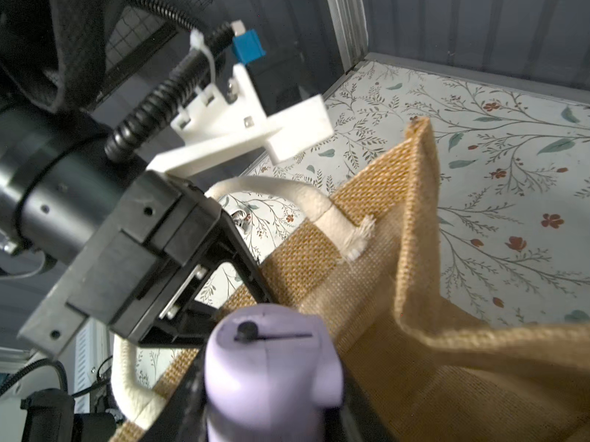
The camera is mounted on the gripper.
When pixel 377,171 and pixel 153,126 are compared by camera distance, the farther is pixel 377,171.
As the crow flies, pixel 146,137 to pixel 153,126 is 0.5 cm.
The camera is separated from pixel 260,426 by 6.3 cm.
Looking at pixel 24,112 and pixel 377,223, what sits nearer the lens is pixel 24,112.
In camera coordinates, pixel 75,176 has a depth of 8.8 cm.
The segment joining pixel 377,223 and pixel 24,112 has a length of 16.2 cm.
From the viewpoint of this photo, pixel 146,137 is 9.2 cm away.
